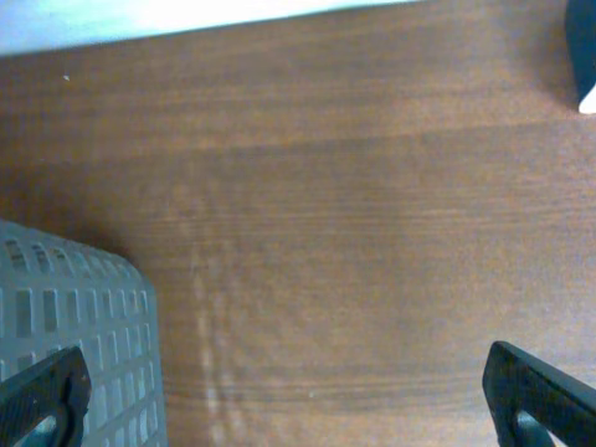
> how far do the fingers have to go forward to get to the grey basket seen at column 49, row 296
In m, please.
0.143
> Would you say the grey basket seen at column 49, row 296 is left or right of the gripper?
left
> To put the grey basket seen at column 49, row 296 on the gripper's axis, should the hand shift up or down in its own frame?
down
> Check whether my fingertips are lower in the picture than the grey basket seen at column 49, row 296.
yes
